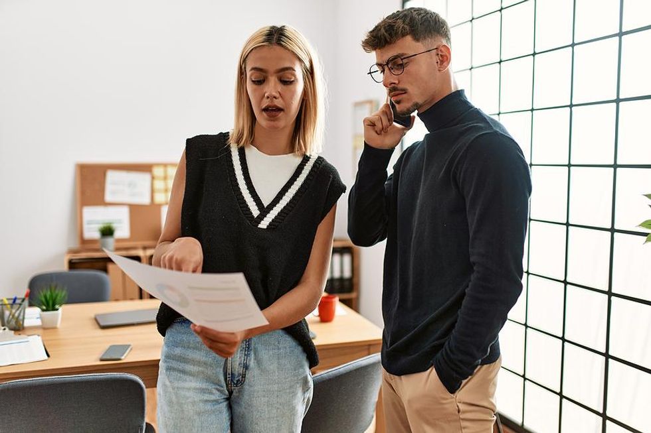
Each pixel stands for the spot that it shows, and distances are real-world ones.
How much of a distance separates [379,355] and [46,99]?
3583 mm

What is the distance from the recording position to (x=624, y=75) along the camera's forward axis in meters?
2.27

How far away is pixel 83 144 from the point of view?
4.42 m

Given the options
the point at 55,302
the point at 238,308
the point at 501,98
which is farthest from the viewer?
the point at 501,98

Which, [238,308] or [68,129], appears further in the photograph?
[68,129]

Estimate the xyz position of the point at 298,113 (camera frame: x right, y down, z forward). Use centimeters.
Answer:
(-7, -27, 155)

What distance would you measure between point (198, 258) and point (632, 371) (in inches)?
71.1

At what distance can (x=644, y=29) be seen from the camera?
215cm

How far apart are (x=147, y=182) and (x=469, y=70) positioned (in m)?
2.55

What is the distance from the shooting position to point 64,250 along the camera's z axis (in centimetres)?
444

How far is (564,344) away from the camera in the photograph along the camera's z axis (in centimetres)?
260

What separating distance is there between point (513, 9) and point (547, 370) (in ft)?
5.69

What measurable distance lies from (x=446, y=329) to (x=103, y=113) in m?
3.79

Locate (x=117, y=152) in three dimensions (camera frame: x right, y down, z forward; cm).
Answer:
(-158, -48, 450)

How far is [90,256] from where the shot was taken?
167 inches

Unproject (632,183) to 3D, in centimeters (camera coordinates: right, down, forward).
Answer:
(116, -13, 223)

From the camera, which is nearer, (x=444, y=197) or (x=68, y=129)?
(x=444, y=197)

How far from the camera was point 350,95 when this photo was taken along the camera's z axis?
469 cm

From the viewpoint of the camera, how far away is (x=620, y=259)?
2.30 m

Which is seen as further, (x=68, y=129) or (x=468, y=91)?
(x=68, y=129)

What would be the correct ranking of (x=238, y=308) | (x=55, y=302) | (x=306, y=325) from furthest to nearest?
(x=55, y=302) > (x=306, y=325) > (x=238, y=308)

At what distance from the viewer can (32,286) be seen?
3.26 m

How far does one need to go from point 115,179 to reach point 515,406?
126 inches
